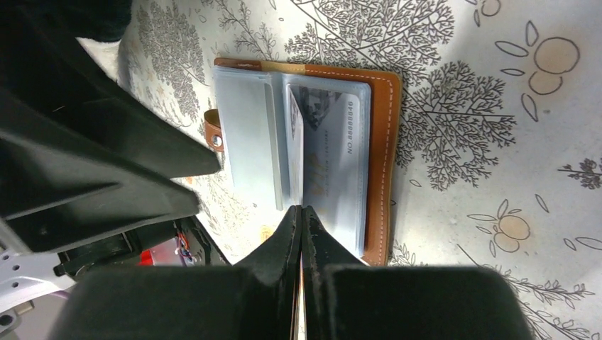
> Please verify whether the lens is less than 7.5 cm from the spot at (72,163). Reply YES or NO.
NO.
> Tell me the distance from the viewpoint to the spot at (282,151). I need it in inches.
Roughly 7.2 in.
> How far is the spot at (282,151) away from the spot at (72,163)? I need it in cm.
Roughly 10.2 cm.
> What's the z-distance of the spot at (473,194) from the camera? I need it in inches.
Roughly 4.7 in.
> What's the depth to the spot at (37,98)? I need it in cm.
Roughly 15.3 cm.
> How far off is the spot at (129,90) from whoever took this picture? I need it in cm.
Roughly 45.4 cm.
